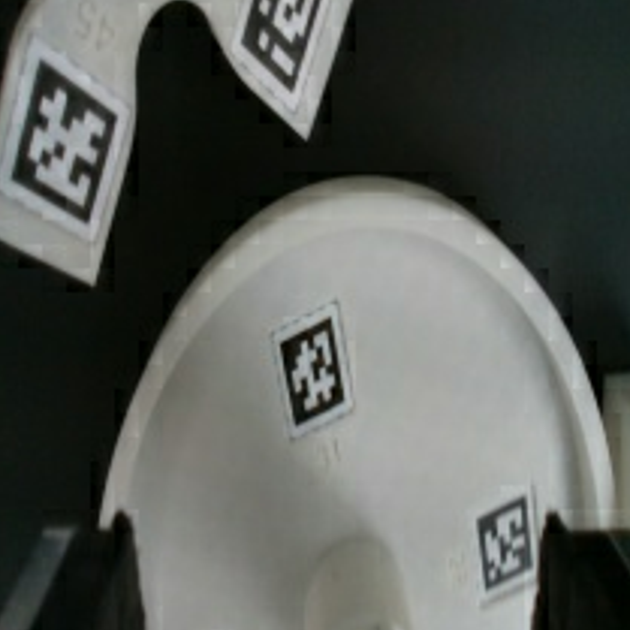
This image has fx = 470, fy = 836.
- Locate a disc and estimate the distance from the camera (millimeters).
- (333, 311), 173 millimeters
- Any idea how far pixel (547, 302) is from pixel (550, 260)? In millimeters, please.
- I'd say 19 millimeters.
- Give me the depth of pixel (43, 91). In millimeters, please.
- 120 millimeters or so.
